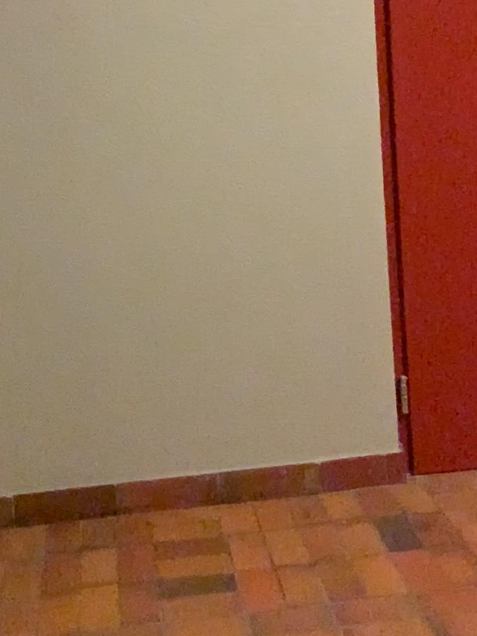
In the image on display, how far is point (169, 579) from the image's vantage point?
292 cm

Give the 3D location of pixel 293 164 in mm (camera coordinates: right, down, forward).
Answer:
(158, -434, 3115)

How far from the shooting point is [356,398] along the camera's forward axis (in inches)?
131

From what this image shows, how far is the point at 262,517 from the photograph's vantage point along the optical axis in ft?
10.6

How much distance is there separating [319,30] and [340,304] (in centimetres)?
79

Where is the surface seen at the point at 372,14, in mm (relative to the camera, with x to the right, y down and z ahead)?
(376, -848, 3034)

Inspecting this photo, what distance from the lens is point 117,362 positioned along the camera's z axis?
10.5 ft

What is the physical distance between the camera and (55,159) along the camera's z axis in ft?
9.94

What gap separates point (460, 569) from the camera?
289 cm

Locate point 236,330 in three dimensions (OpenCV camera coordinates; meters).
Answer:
(-0.01, 0.04, 3.22)

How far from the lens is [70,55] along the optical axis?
2957 mm

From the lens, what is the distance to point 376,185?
3164 millimetres

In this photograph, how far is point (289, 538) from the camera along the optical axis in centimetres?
310
